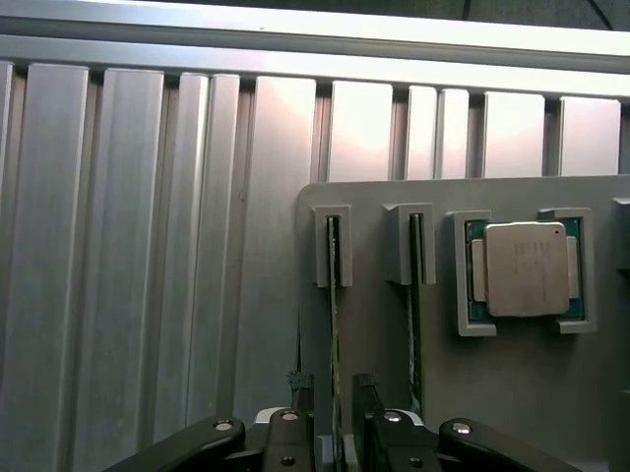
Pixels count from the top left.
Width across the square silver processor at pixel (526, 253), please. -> 3.8 centimetres or so.
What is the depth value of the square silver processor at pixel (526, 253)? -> 17.6 centimetres from the camera.
